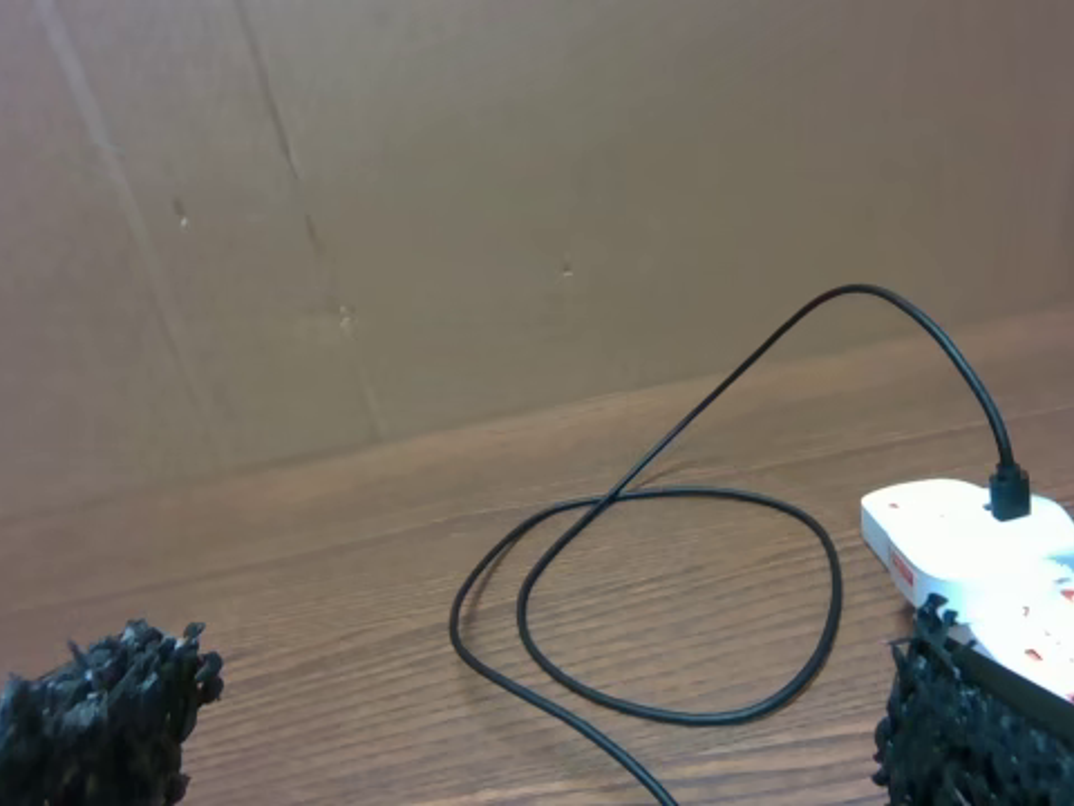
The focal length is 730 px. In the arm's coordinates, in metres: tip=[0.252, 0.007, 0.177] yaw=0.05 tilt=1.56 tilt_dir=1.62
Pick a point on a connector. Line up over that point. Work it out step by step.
Connector: pixel (1010, 489)
Going straight down, the gripper lands: below the picture
Gap right in the picture: about 0.164 m
Gap up in the picture: about 0.179 m
Picture right, in the arm's axes = (cos(yaw), sin(yaw)) = (cos(0.05), sin(0.05)) = (0.999, 0.050)
Picture up, in the arm's axes = (-sin(yaw), cos(yaw)) = (-0.050, 0.999)
Move = gap right * picture right + gap up * picture up = 0.164 * (0.999, 0.050) + 0.179 * (-0.050, 0.999) = (0.155, 0.187) m
Goal = tip + move = (0.252, 0.007) + (0.155, 0.187) = (0.407, 0.194) m
Length of the move = sqrt(0.155^2 + 0.187^2) = 0.243 m
Lined up before the move (within 0.02 m)? 0.243 >= 0.02, so no
